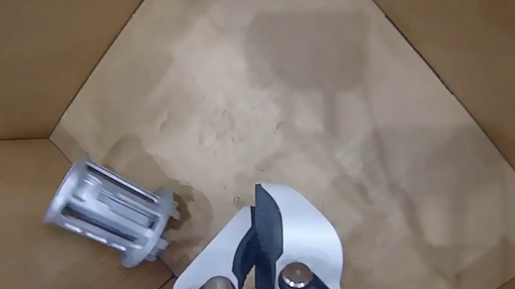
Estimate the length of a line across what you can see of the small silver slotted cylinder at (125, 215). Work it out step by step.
Real size ≈ 6.1 cm
Edge pixels: (62, 181), (164, 237)
Size in pixels = √((164 - 62)² + (237 - 181)²) = 116 px
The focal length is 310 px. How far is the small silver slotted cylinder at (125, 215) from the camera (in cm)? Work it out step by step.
Depth = focal length × real size / size in pixels = 310 × 6.1 / 116 = 16.3 cm
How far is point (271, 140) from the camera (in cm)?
20.0
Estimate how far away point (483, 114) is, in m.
0.16
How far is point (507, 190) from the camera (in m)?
0.18
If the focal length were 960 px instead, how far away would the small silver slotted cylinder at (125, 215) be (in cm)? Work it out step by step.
Depth = focal length × real size / size in pixels = 960 × 6.1 / 116 = 50.5 cm
